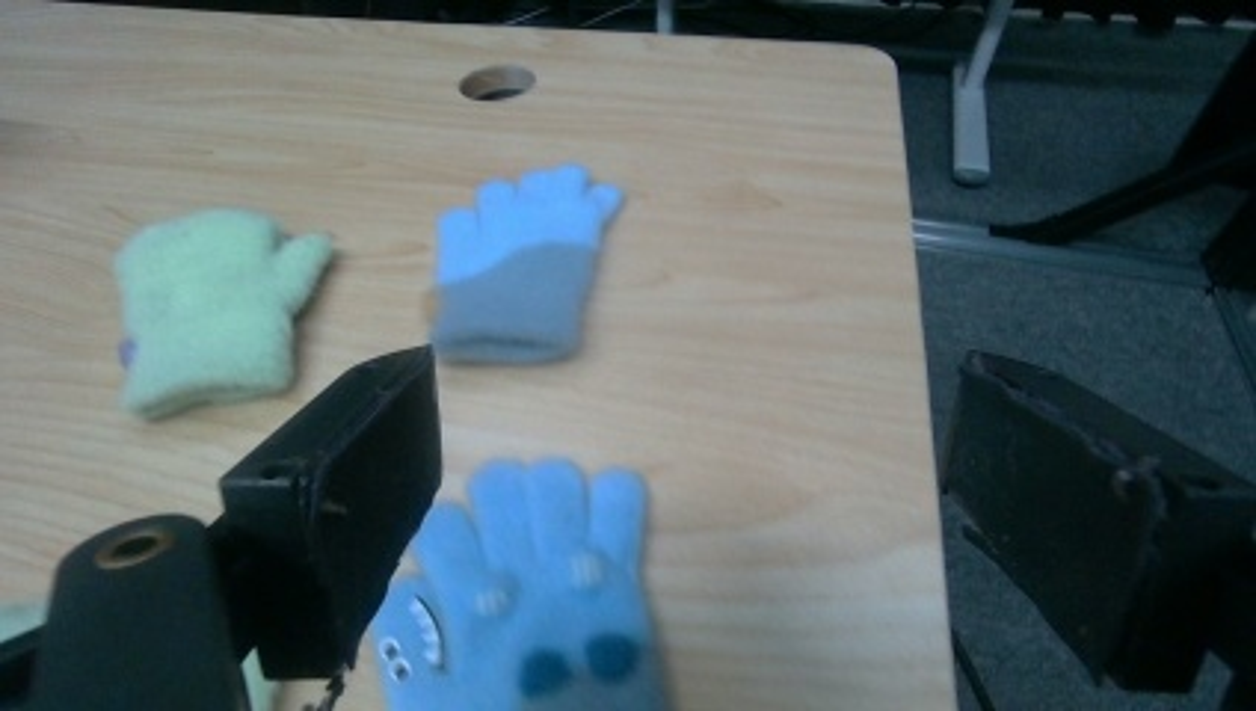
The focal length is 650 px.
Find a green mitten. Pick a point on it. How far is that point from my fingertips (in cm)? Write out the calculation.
Where the fingertips would meet: pixel (677, 392), depth ≈ 11.2 cm
Green mitten: pixel (214, 276), depth ≈ 26.8 cm
Forward = object depth − fingertip depth = 26.8 − 11.2 = 15.6 cm
Right of the fingertips ≈ -18.1 cm
Down from the fingertips ≈ -3.9 cm
Distance = √(forward² + right² + down²) = √(15.6² + (-18.1)² + (-3.9)²) = 24.2 cm
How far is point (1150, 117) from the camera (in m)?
1.413
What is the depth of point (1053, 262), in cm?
112.5
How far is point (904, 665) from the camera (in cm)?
18.1
